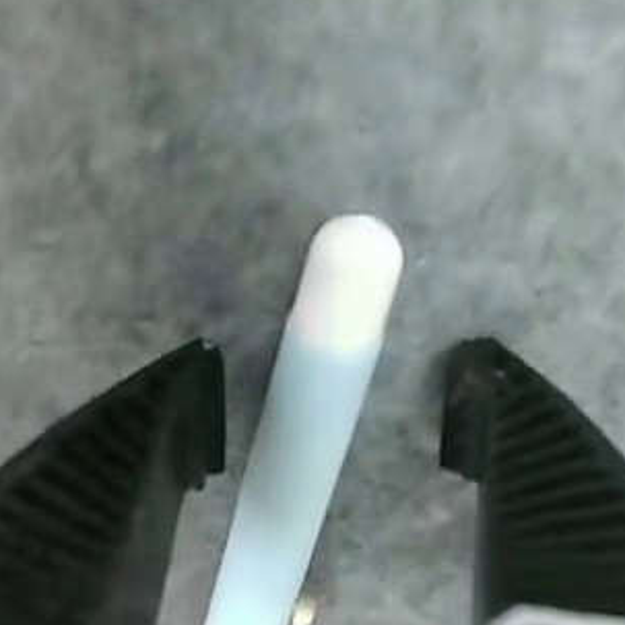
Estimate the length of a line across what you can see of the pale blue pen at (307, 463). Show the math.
Actual size: about 1.4 cm
Endpoints: (252, 449), (338, 471)
Size in the image = sqrt((338 - 252)^2 + (471 - 449)^2) = 89 px
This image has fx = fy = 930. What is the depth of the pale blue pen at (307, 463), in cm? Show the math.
Depth = focal length * actual size / size in the image = 930 * 1.4 / 89 = 14.6 cm
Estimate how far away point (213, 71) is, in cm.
12.7
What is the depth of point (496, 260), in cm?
13.7
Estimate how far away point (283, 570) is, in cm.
15.4
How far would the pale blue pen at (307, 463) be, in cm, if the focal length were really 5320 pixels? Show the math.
Depth = focal length * actual size / size in the image = 5320 * 1.4 / 89 = 83.7 cm
